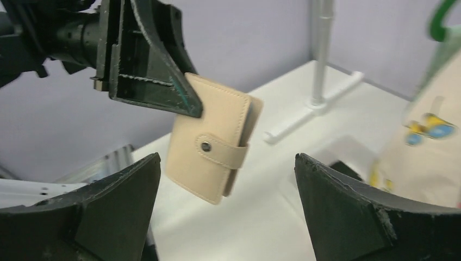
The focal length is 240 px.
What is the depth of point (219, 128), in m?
0.20
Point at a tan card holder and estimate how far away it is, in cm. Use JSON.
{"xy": [209, 140], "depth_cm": 19.8}
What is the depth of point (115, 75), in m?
0.21
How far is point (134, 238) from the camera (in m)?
0.11
